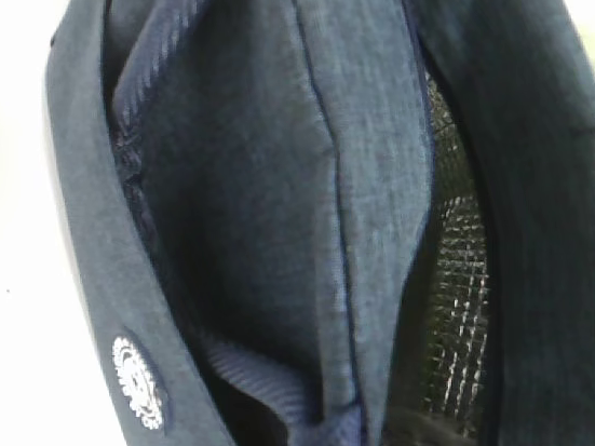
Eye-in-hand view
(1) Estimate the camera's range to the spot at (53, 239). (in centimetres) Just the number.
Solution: 25.8
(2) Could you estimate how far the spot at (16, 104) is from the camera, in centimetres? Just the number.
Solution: 25.5
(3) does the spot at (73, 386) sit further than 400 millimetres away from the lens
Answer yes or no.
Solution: no
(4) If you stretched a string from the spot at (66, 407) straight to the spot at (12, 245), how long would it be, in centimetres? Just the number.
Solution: 8.0
